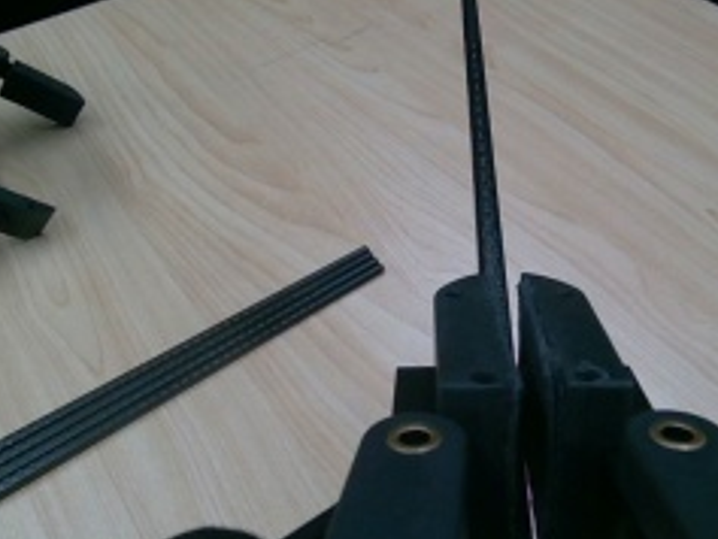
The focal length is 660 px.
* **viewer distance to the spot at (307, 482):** 0.262 m
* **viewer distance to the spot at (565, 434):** 0.072 m
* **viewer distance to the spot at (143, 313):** 0.326 m
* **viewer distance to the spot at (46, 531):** 0.262 m
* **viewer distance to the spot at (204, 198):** 0.374 m
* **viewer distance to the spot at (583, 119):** 0.389 m
